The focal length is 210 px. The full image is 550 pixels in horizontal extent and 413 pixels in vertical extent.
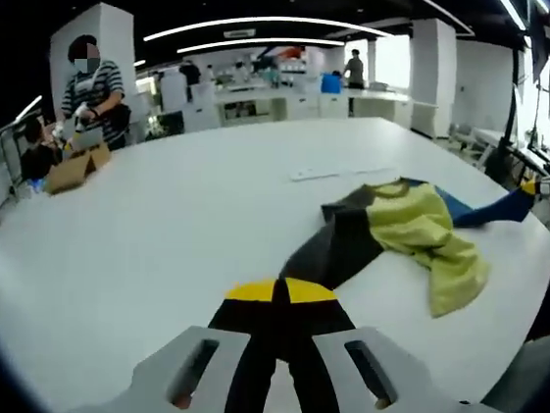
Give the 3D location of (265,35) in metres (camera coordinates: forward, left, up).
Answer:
(4.449, 0.314, 4.813)

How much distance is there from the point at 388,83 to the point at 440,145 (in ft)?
8.289

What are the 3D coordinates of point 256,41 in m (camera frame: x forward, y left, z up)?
(4.610, 0.574, 4.716)

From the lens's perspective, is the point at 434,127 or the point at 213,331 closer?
the point at 213,331

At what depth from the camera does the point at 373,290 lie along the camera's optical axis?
0.250 meters

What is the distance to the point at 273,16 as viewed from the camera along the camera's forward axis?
310.9cm

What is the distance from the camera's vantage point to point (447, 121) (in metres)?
2.729

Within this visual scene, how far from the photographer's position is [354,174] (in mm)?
511

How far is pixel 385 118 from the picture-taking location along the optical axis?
2.584 metres

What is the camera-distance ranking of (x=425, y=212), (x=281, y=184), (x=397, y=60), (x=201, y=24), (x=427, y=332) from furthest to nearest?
1. (x=397, y=60)
2. (x=201, y=24)
3. (x=281, y=184)
4. (x=425, y=212)
5. (x=427, y=332)

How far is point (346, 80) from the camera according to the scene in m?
3.676

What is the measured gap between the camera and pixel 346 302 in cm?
24.2

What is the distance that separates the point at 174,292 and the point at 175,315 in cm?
3.9

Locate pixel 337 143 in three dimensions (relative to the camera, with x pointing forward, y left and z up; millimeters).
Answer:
(698, -225, 223)

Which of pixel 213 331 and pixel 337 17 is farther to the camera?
pixel 337 17

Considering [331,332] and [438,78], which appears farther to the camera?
[438,78]

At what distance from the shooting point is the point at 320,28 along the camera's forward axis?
13.511 ft

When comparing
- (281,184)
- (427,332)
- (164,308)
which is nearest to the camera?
(427,332)

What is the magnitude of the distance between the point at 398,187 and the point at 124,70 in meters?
3.021

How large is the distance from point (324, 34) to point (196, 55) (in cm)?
386.1

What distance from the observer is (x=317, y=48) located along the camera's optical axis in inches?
192.67

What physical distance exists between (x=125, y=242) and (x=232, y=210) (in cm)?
24.2

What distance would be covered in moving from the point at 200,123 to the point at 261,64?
170.87 inches
